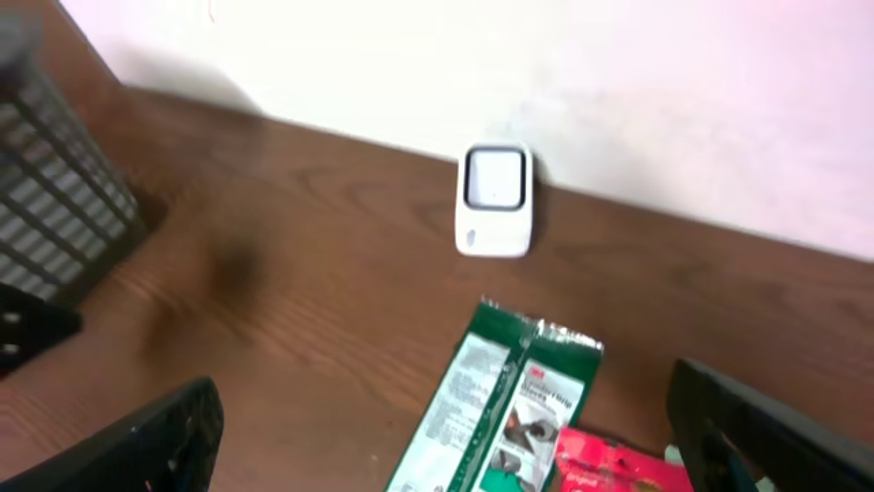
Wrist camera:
In the gripper frame, the vertical correction needed to align with the red packet located at (598, 465) is 26.7 centimetres down.
Only counting the approach direction, the red packet located at (598, 465) is forward of the fingertip plane by 20.2 centimetres.
Compared with the jaws, the red packet located at (598, 465) is off to the right.
